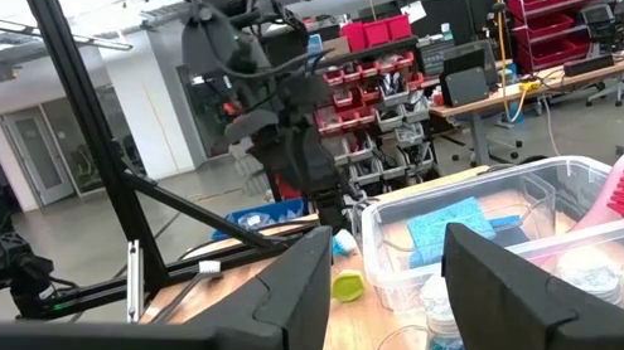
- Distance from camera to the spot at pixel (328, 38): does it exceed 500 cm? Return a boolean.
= false
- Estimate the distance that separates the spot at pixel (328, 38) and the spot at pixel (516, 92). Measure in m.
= 1.137
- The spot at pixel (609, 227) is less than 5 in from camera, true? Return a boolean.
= false
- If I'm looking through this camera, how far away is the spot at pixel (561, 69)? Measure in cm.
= 232.9
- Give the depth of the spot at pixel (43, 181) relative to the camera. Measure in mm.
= 5329
